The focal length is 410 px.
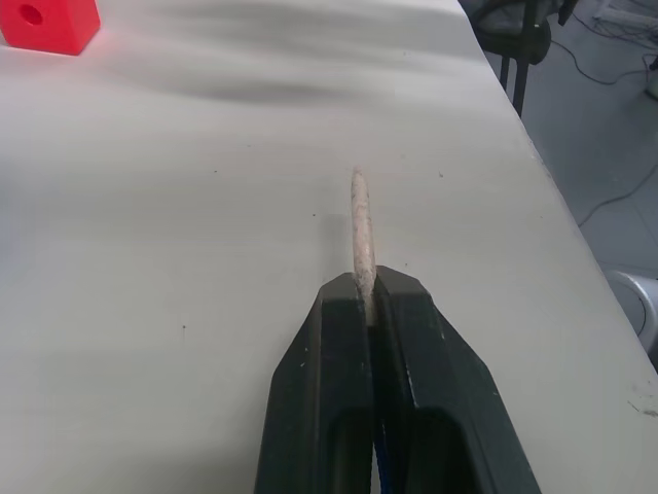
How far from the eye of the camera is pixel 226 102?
0.180 m

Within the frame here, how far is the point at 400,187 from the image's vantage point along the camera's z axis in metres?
0.157

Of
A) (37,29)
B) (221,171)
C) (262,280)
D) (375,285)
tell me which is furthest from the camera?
(37,29)

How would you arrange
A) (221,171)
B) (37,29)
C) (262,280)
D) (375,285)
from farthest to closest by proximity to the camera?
(37,29) → (221,171) → (262,280) → (375,285)

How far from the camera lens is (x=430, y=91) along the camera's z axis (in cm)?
21.6

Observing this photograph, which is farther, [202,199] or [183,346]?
[202,199]

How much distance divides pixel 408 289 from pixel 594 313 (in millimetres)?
92

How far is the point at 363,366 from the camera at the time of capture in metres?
0.063

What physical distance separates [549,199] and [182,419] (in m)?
0.160

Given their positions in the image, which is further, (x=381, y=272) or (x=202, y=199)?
(x=202, y=199)

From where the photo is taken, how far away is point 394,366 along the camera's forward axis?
65 mm

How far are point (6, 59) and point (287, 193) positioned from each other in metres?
0.152

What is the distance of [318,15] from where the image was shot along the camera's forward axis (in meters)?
0.258

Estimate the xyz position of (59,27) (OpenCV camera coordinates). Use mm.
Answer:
(-119, -96, 176)

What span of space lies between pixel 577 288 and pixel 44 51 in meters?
0.250

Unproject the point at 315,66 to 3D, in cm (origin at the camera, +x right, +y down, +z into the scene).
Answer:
(-0.8, -9.5, 21.3)

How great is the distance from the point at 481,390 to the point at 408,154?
12.7 cm

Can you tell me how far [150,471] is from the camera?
0.086 metres

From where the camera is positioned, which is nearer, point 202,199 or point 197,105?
point 202,199

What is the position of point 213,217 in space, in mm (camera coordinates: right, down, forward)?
(-39, -9, 134)

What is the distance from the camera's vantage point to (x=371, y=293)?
91 mm

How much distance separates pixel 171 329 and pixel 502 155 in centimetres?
15.9

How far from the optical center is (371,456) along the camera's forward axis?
0.195 feet
